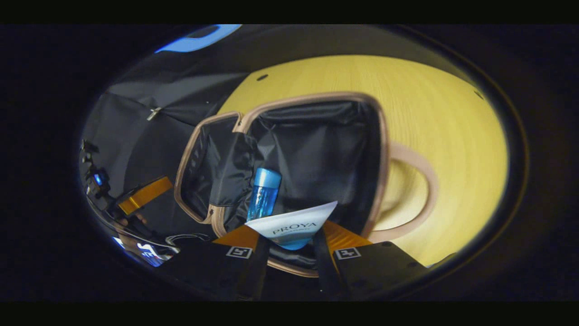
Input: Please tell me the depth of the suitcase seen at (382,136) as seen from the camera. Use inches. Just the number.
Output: 4.8
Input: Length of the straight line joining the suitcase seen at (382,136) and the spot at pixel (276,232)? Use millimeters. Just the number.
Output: 158
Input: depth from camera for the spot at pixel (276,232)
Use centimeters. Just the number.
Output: 10.2
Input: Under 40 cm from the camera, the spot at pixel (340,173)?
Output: Yes
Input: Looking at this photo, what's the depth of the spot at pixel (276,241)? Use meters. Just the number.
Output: 0.110
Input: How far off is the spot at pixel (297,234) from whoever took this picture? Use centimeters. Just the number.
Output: 10.7
